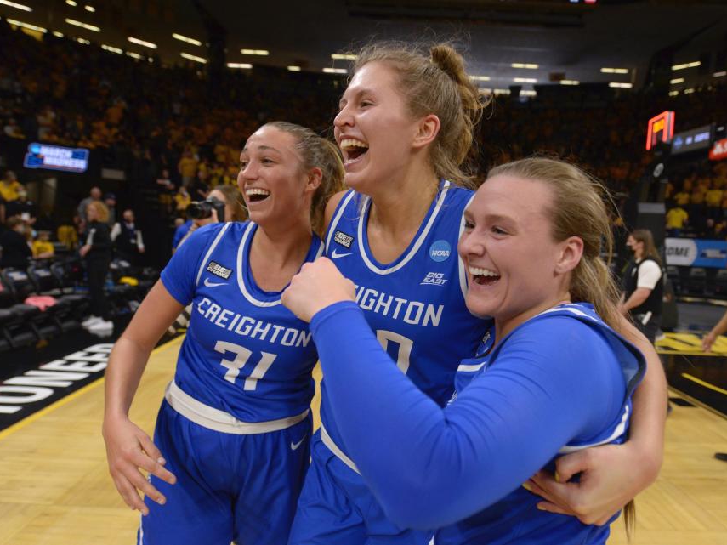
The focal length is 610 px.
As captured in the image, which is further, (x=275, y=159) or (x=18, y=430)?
(x=18, y=430)

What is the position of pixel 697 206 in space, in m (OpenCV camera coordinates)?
(9.19, -1.82, 16.71)

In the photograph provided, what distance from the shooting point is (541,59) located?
819 inches

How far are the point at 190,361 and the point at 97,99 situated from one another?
16919mm

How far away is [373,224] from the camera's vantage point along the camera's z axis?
1.61 meters

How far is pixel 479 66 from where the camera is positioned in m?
21.8

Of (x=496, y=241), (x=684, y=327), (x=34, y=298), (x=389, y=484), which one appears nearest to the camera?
(x=389, y=484)

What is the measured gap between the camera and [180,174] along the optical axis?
15.4 m

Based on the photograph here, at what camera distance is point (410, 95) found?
151 cm

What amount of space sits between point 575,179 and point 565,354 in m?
0.38

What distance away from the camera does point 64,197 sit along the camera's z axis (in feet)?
46.3

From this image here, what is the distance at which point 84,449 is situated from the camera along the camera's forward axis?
413 cm

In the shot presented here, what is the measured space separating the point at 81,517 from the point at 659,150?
27.8 ft

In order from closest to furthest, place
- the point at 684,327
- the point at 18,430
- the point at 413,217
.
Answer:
the point at 413,217, the point at 18,430, the point at 684,327

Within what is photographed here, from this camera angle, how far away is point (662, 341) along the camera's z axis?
9.02m

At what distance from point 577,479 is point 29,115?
15.4 meters

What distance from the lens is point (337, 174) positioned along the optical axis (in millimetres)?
1976

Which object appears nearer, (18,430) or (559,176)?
(559,176)

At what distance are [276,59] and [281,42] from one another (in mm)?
2080

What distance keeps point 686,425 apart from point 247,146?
4.89 meters

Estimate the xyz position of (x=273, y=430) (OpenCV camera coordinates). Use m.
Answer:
(-0.26, 0.45, 1.77)

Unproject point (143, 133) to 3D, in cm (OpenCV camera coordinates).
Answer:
(-603, -382, 1695)

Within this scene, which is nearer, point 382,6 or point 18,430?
point 18,430
